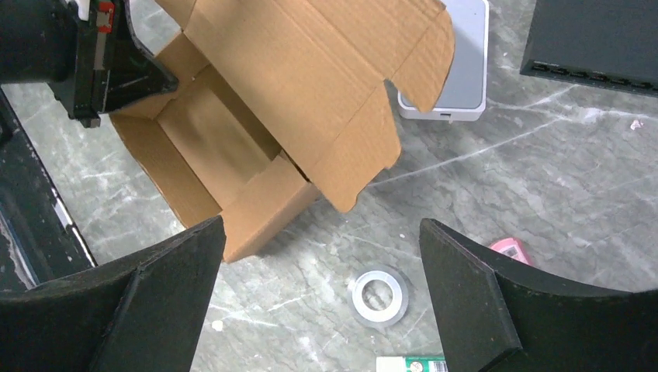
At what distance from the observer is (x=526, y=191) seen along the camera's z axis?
0.27 meters

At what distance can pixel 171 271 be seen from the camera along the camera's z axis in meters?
0.10

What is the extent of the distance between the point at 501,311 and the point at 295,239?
0.23 meters

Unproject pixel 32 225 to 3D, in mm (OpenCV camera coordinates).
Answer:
(-318, 44, 349)

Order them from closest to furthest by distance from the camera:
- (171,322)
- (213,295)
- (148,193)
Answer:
(171,322) → (213,295) → (148,193)

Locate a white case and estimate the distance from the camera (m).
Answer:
[458, 73], 0.273 m

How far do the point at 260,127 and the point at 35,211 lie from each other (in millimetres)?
262

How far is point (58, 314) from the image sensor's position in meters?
0.06

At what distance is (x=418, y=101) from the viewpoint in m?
0.18

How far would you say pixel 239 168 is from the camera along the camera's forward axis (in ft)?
1.04

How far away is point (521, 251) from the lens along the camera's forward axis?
0.25 meters

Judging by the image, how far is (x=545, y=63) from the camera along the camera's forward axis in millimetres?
261

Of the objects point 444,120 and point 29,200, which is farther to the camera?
point 29,200

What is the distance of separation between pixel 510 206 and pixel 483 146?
2.14 inches

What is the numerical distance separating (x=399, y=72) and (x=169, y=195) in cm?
20.9

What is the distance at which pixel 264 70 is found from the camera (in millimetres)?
250

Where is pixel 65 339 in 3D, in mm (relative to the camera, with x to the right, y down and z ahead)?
(-50, 29, 62)

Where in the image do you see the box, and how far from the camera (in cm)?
(295, 78), 23.5 cm

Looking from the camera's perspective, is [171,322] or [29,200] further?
[29,200]
